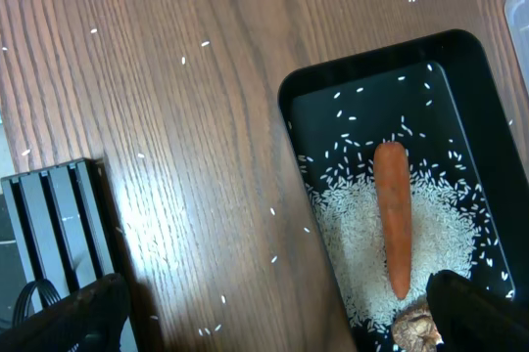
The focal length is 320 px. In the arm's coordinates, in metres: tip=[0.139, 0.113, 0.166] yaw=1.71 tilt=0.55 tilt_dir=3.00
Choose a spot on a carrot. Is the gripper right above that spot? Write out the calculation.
Carrot: pixel (393, 230)
Where the gripper would land: (243, 230)
Error right in the image ≈ 0.124 m
Error up in the image ≈ 0.001 m
Image right, in the arm's axes = (cos(yaw), sin(yaw)) = (cos(1.71), sin(1.71)) = (-0.139, 0.990)
Image up, in the arm's axes = (-sin(yaw), cos(yaw)) = (-0.990, -0.139)
Move = error right × image right + error up × image up = 0.124 × (-0.139, 0.990) + 0.001 × (-0.990, -0.139) = (-0.018, 0.123) m
Goal = tip + move = (0.139, 0.113) + (-0.018, 0.123) = (0.121, 0.236) m
Length of the move = √((-0.018)² + 0.123²) = 0.124 m
Lined up (within 0.02 m)? 0.124 ≥ 0.02, so no
